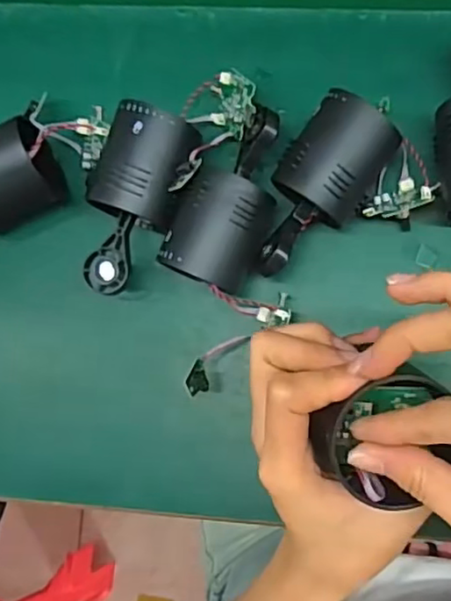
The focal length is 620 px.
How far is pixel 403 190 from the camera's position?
39.9 cm

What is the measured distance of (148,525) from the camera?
1171 millimetres

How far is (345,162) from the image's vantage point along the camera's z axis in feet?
1.192

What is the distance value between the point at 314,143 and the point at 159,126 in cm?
9.4

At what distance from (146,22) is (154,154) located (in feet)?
0.419

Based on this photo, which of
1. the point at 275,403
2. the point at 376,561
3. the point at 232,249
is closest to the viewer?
the point at 275,403

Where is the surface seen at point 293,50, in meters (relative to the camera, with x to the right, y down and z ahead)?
(0.049, -0.172, 0.441)

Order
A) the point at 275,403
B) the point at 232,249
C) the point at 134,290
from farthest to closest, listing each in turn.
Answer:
1. the point at 134,290
2. the point at 232,249
3. the point at 275,403

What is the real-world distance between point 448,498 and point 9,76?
0.427m

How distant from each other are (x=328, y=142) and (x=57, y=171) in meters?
0.199

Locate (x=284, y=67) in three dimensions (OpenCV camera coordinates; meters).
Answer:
(0.043, -0.159, 0.441)

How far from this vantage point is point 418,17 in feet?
1.386

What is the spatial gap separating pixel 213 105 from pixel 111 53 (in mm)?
88

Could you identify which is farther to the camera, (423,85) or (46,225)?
(46,225)

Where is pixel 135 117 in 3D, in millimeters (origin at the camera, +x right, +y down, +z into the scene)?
(-52, -108, 391)

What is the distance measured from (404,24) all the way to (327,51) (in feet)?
0.179

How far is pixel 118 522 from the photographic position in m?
1.197

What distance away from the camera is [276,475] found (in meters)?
0.240

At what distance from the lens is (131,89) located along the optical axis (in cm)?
46.8

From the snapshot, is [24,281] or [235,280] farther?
[24,281]

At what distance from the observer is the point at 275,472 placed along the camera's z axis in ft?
0.789

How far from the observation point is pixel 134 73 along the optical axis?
1.529 ft

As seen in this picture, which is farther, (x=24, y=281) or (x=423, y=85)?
(x=24, y=281)
